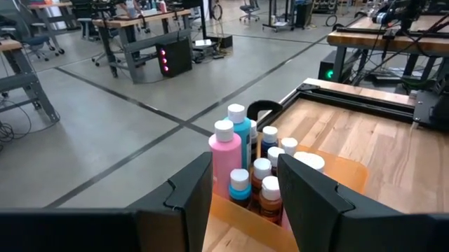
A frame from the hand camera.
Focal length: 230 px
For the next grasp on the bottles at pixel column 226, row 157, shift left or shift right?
Left.
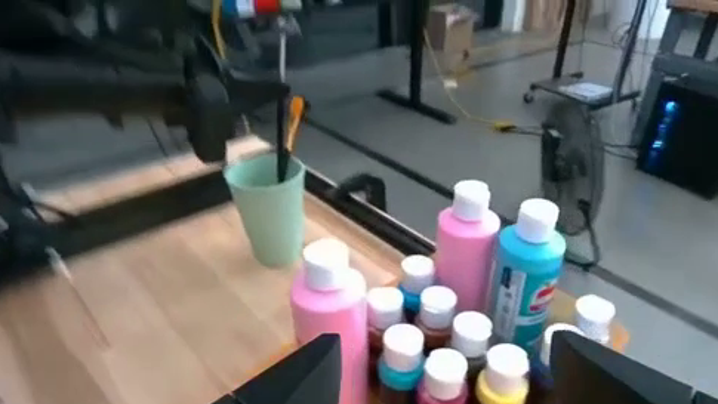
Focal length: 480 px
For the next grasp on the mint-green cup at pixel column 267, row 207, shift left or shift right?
Left.
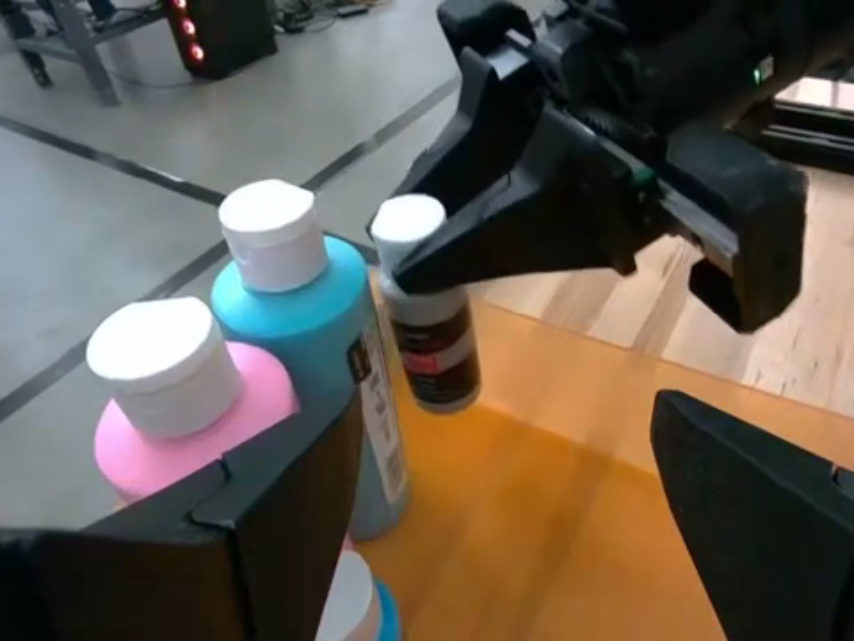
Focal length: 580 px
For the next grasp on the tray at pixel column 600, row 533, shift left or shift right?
Right.
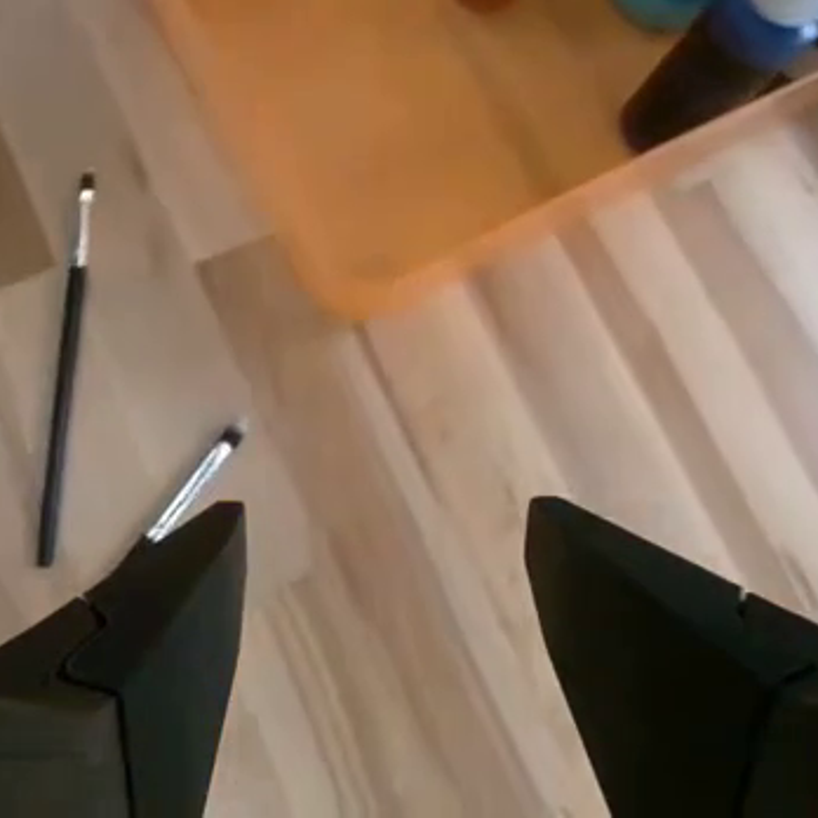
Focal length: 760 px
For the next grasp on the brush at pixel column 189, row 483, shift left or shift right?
Left.
